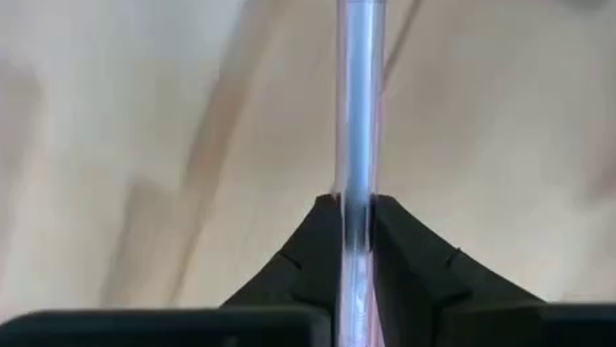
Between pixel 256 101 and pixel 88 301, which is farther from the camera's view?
pixel 88 301

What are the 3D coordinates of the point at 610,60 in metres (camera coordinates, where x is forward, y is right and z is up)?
(0.132, 0.097, 0.036)

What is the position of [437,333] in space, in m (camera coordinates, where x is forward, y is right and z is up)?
(0.063, 0.019, -0.023)

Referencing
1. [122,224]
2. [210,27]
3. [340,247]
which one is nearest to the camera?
[340,247]

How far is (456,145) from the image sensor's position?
0.464 ft

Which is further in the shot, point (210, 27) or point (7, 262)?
point (7, 262)

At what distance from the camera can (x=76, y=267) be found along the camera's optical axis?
6.18 inches

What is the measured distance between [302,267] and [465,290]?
0.082 ft

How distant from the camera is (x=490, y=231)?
0.152m

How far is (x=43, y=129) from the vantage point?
14.0cm

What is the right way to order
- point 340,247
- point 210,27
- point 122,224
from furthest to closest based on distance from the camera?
point 122,224 → point 210,27 → point 340,247

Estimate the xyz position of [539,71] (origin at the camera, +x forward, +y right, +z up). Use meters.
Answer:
(0.133, 0.074, 0.033)

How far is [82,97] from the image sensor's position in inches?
5.37

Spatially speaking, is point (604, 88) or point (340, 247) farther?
point (604, 88)

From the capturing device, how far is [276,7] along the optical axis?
0.127 metres

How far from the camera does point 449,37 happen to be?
5.11 inches

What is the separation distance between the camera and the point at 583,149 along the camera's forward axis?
141 millimetres

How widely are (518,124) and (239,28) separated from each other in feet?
0.311

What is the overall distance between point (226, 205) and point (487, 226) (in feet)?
0.301

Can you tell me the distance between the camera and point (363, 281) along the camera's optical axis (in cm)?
10.2

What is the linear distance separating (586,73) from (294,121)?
9.5 cm

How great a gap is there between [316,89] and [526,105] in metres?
0.068
